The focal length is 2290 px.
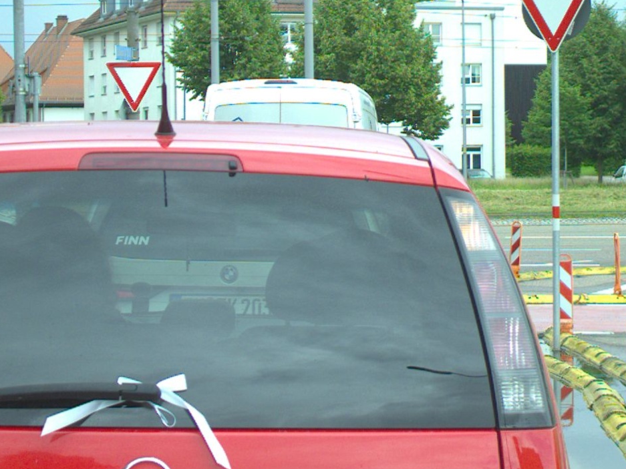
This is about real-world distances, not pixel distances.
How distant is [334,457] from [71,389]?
479 mm

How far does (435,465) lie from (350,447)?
16 cm

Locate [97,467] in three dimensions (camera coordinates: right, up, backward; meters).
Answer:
(-0.37, -0.40, -3.94)

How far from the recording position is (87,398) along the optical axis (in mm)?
3966

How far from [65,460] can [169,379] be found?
26cm

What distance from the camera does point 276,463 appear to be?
3886 mm

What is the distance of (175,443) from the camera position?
400cm

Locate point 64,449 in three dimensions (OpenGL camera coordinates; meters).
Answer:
(-0.42, -0.36, -3.85)

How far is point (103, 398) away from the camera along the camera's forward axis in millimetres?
3933

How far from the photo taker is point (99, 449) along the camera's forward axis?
13.0ft

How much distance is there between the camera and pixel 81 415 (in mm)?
3904

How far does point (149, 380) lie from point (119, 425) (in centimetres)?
19

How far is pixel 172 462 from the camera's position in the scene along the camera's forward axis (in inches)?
155

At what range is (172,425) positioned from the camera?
3.92 meters

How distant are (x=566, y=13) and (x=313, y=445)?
15554mm

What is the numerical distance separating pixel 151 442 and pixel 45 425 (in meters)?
0.19

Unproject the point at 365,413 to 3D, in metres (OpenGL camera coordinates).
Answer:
(0.09, -0.31, -4.04)

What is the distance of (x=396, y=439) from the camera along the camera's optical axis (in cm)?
403
